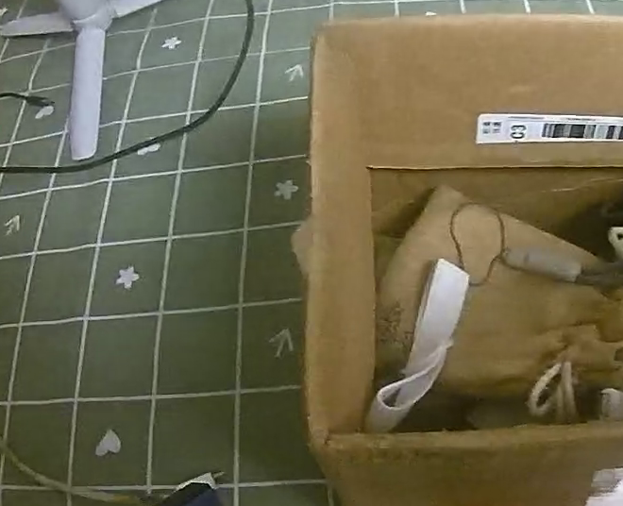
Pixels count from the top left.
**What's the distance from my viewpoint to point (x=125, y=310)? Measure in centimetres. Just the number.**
40.9

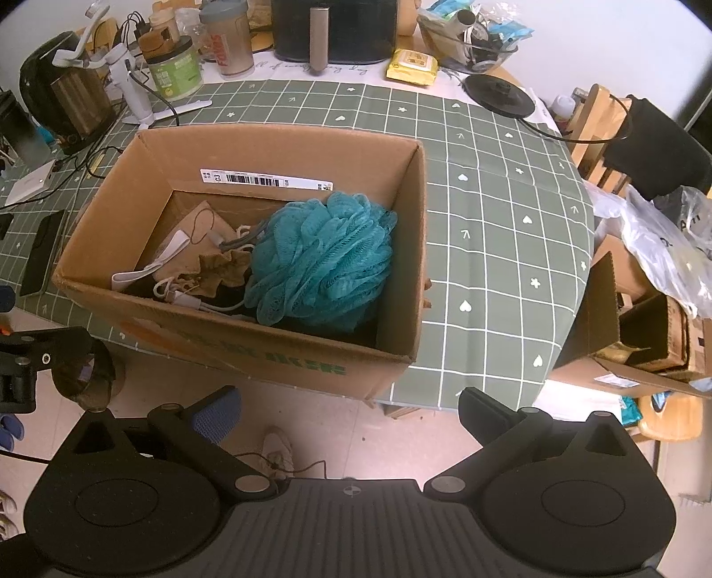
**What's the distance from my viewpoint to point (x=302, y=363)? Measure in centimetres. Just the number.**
20.8

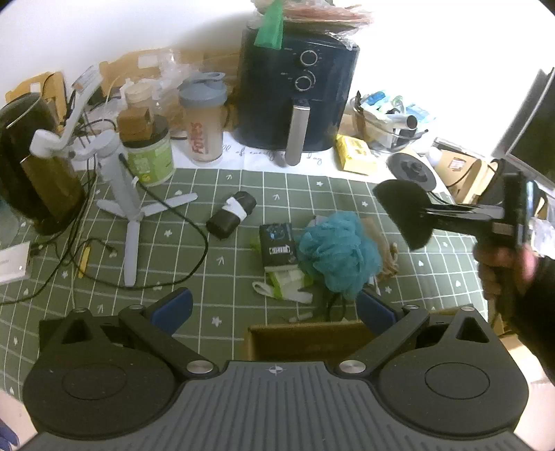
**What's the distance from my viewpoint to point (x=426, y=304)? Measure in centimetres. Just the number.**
41.1

